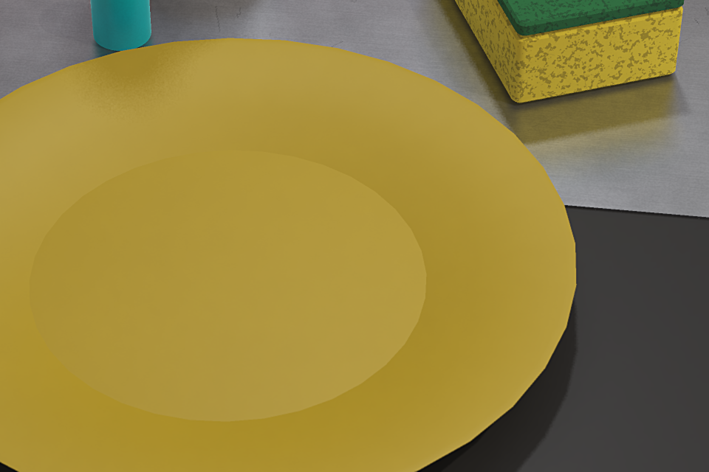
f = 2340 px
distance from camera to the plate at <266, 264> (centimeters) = 79.8
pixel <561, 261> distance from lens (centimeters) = 78.2
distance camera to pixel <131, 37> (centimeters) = 88.9
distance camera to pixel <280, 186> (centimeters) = 82.8
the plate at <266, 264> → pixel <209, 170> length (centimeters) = 5.4
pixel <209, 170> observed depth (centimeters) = 83.5
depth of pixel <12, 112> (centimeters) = 84.0
